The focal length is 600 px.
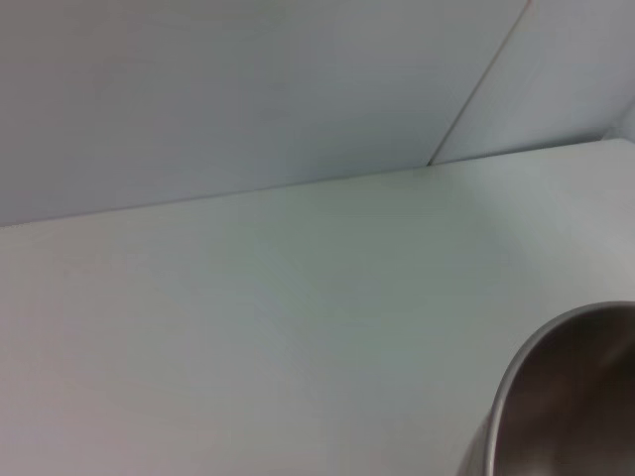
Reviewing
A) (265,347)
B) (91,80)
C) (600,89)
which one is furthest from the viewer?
(600,89)

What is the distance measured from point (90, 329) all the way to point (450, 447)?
0.206 m

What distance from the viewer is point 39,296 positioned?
318mm

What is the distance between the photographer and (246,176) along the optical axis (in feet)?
1.398

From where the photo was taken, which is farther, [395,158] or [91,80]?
[395,158]

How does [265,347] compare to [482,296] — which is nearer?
[265,347]

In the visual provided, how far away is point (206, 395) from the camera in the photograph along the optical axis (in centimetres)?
31.2

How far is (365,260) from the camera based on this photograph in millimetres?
432

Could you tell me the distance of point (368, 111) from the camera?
0.449 meters

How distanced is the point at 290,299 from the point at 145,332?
9.3cm

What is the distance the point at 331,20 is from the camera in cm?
36.2

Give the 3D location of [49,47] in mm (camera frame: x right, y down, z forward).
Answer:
(-120, -89, 280)

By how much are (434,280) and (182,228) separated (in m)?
0.185

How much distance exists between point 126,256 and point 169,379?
0.086 metres

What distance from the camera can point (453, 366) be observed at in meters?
0.388

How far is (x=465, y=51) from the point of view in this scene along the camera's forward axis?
18.08 inches

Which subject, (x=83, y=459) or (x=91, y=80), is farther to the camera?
(x=91, y=80)

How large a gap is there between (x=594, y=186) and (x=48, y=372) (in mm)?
572

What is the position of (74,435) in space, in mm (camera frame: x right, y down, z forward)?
(-106, 88, 274)

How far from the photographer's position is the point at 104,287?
33.7 centimetres

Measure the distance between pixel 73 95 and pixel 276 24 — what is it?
11.6 centimetres

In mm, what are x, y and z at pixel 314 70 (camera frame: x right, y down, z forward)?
(2, -108, 385)

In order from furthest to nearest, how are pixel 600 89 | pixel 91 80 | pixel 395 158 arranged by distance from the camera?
pixel 600 89
pixel 395 158
pixel 91 80
